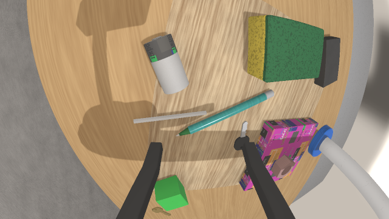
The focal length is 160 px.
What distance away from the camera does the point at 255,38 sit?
14.2cm

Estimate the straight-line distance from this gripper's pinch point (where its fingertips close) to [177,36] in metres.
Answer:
0.10

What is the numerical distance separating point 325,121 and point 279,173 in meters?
0.21

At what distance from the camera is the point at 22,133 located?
237 millimetres

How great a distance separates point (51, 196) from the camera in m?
0.28

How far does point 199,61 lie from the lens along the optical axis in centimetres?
15.6

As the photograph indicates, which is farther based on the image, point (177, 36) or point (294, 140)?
point (294, 140)

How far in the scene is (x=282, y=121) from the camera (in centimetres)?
22.3

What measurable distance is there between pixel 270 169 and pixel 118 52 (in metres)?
0.30

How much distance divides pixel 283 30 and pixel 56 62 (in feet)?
0.77

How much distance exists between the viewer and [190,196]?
10.32 inches

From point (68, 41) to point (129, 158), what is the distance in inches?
6.29

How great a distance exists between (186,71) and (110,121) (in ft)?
0.33

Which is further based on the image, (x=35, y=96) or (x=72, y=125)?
(x=35, y=96)

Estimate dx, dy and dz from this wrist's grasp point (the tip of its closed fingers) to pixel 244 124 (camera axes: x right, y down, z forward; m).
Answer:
(0.061, -0.011, 0.078)

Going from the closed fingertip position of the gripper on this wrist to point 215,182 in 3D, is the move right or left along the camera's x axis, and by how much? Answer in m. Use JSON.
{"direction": "right", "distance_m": 0.030}

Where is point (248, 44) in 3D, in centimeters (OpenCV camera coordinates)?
(6.1, -7.2, 15.6)

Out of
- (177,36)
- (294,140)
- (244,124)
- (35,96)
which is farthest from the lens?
(35,96)

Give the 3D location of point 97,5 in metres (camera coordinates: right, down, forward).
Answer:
(-0.091, -0.098, 0.104)

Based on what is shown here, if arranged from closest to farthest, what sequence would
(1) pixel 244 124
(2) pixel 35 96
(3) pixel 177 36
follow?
(3) pixel 177 36, (1) pixel 244 124, (2) pixel 35 96

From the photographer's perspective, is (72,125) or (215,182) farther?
(215,182)

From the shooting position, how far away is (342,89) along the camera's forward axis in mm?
261

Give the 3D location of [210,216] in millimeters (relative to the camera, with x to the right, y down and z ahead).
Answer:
(39, 270, 330)

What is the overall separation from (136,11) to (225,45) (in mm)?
97

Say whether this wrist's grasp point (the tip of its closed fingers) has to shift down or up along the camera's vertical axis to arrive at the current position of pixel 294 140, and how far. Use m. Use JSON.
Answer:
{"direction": "down", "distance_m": 0.022}

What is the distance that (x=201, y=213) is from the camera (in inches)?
12.15

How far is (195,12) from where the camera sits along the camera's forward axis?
132 millimetres
